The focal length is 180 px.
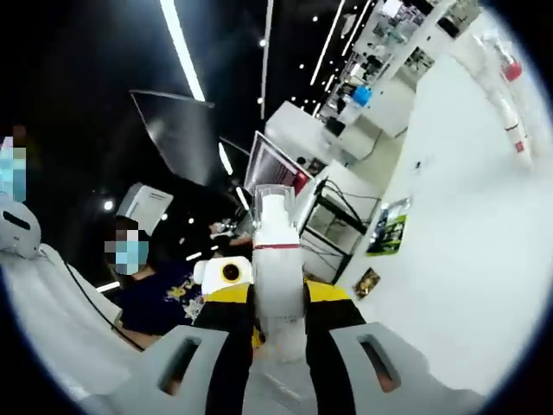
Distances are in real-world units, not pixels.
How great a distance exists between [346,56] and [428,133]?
20.260 ft

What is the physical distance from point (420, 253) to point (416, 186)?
19.0 centimetres

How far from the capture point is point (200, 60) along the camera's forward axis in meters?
1.740

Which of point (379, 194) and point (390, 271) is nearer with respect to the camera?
point (390, 271)

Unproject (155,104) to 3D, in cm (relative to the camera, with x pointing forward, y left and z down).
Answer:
(40.2, 37.2, -30.4)

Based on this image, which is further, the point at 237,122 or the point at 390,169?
the point at 237,122

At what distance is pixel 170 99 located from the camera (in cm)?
37.9

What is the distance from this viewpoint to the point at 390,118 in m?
2.207

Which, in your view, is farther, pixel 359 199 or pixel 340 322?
pixel 359 199

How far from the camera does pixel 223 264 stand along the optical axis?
216mm

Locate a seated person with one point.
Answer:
(155, 298)

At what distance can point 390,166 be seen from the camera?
2.181 meters

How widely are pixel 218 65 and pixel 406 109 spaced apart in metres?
2.849

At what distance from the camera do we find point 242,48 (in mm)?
2108

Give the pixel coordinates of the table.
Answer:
[484, 259]

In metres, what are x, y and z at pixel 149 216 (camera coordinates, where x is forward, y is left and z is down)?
(2.263, 1.952, 0.187)

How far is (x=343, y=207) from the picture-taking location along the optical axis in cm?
193.4

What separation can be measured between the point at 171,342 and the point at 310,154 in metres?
4.666

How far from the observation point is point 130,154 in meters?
1.692
